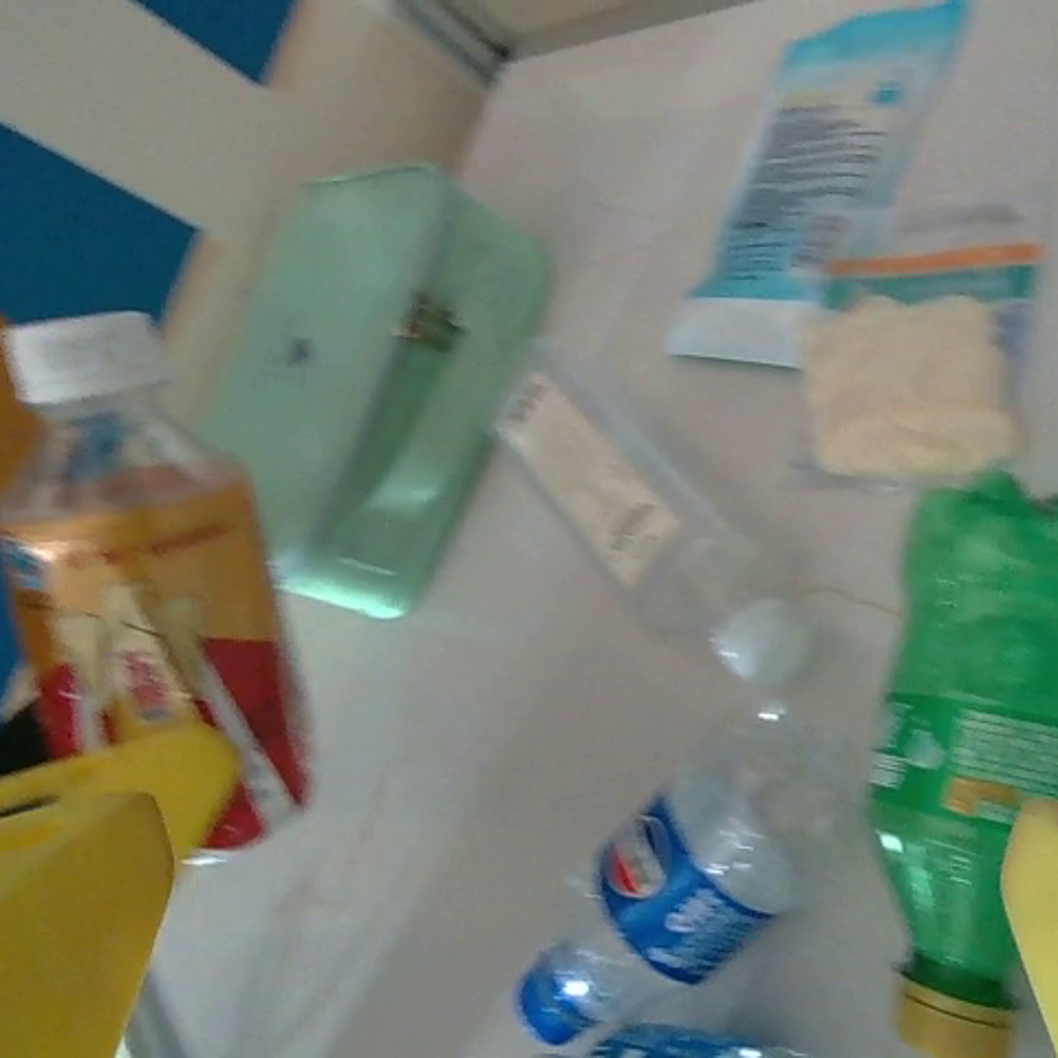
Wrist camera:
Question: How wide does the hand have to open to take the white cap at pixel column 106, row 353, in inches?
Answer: 0.7in or so.

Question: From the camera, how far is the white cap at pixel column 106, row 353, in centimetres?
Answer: About 19.0cm.

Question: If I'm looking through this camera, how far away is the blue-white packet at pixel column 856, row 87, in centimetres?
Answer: Depth: 38.6cm.

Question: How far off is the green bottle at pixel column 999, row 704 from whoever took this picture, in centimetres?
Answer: It's about 22.5cm away.

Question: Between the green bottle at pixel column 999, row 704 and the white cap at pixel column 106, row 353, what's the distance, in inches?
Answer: Around 9.2in.

